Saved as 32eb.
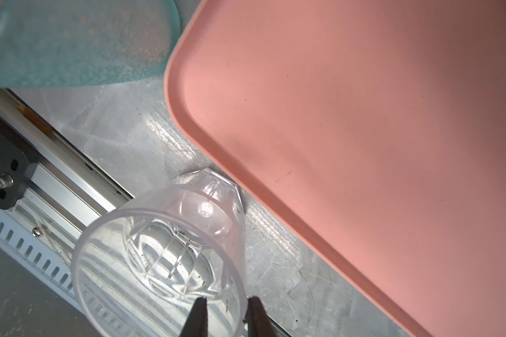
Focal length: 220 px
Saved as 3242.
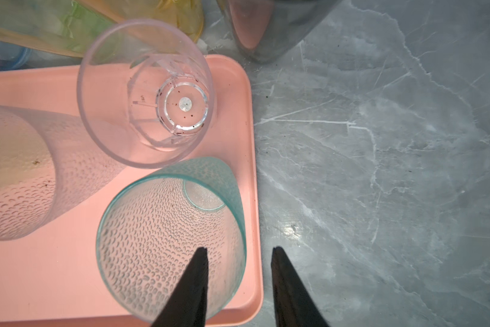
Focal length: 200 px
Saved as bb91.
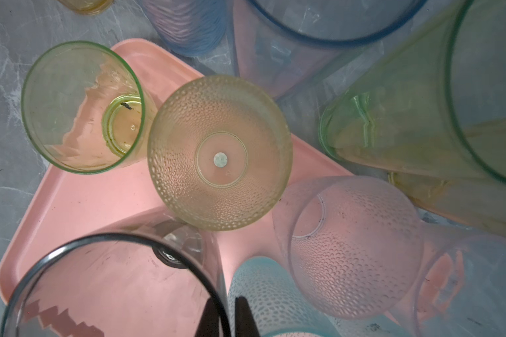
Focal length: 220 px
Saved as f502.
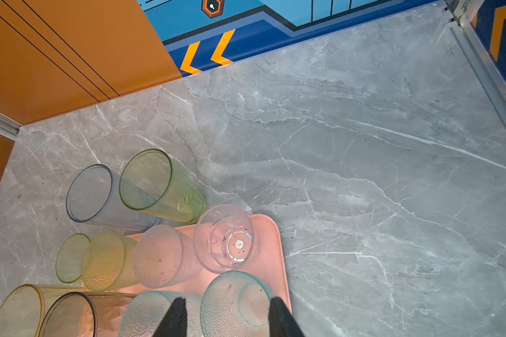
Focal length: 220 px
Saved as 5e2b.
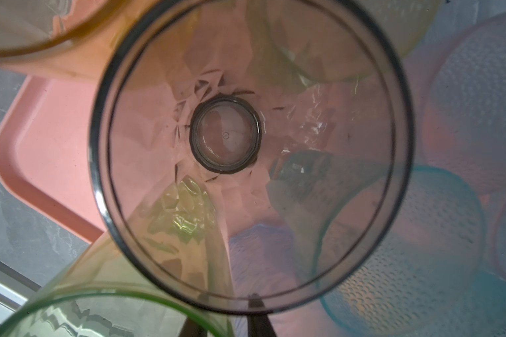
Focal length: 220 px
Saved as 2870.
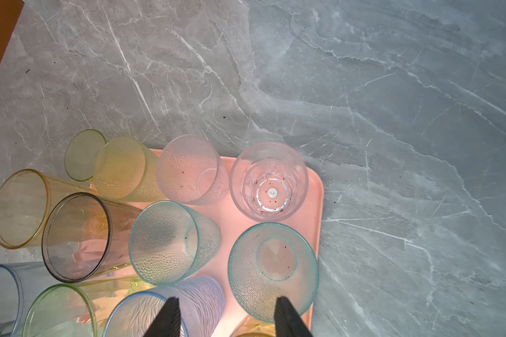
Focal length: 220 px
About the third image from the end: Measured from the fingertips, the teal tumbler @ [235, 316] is 16.0 cm away.
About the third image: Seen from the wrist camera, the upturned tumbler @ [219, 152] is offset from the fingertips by 0.7 cm left.
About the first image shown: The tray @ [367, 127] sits 13.2 cm from the gripper's fingertips.
